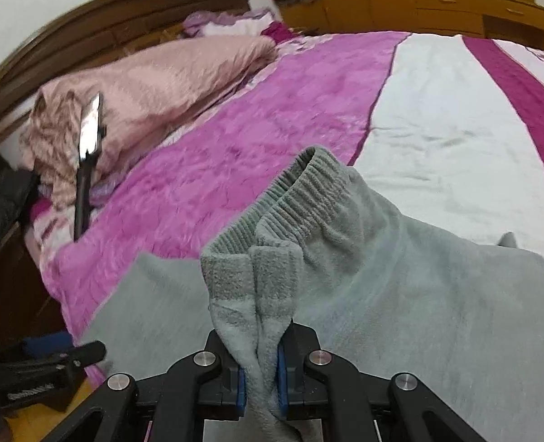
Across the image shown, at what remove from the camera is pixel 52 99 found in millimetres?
556

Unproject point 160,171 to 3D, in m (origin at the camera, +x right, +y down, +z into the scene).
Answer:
(-0.202, -0.091, 0.474)

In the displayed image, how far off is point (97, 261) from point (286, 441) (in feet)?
1.10

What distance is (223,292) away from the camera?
8.8 centimetres

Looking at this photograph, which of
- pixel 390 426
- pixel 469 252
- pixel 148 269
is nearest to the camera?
pixel 390 426

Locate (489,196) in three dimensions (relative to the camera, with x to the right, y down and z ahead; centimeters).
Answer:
(23.4, -2.9, 23.3)

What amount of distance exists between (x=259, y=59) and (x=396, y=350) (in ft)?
3.16

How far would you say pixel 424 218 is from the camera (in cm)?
24.0

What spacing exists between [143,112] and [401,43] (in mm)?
929

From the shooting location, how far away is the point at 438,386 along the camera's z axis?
120 millimetres

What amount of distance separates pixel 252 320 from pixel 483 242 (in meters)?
0.23

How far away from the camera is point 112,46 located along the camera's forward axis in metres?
0.92

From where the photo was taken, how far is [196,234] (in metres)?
0.31

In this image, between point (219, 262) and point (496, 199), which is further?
point (496, 199)

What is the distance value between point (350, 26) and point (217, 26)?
3.976 feet

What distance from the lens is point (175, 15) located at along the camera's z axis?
1.14 m

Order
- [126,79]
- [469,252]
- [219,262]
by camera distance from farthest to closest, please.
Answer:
[126,79] > [469,252] > [219,262]

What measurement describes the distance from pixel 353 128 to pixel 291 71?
439 mm

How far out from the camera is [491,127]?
316mm

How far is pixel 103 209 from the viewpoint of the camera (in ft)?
1.36

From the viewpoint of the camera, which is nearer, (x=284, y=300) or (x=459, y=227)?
(x=284, y=300)

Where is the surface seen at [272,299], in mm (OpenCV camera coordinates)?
(0, 26, 89)

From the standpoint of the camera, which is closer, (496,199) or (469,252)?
(469,252)
